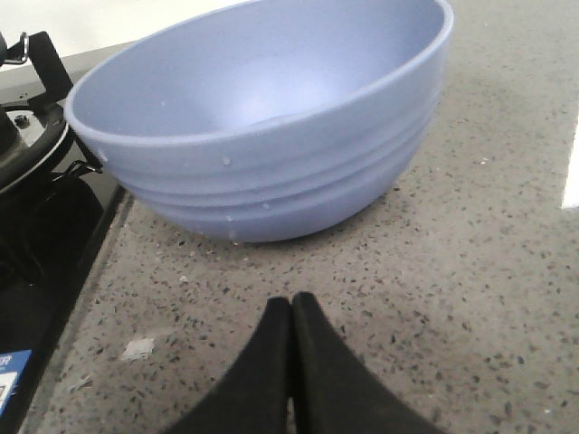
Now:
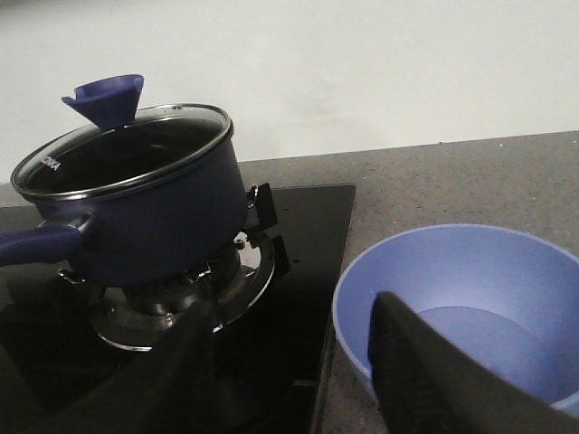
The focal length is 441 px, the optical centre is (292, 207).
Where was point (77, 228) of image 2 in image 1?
out of view
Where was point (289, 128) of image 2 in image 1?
[98, 2]
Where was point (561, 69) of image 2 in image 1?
out of view
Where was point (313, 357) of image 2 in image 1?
[101, 209]
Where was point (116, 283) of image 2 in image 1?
out of view
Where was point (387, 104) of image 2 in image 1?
out of view
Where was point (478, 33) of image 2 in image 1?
out of view
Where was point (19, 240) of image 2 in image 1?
out of view
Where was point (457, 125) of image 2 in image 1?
out of view
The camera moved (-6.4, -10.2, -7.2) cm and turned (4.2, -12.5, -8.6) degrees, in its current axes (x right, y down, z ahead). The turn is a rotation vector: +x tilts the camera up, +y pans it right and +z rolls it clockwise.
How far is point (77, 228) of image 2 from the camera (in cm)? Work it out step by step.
In image 1: out of view, so can't triangulate
Depth ≈ 29.1 cm
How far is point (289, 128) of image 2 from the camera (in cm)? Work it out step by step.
In image 1: (98, 2)
Lens distortion: small
Without the rotation = (98, 2) rotated by (-4.2, 12.5, 8.6) degrees = (235, 34)
Disparity in y = 34 − 128 = -94 px
Pixels from centre = 34 − 207 = -173 px
Depth = (focal length × move down − pixels from centre × move ahead) ÷ disparity = (441 × (-10.2) − (-173) × (-7.2)) ÷ (-94) = (-4498.2 − 1245.6) ÷ (-94) = -5743.8 ÷ (-94) = 61.1 cm
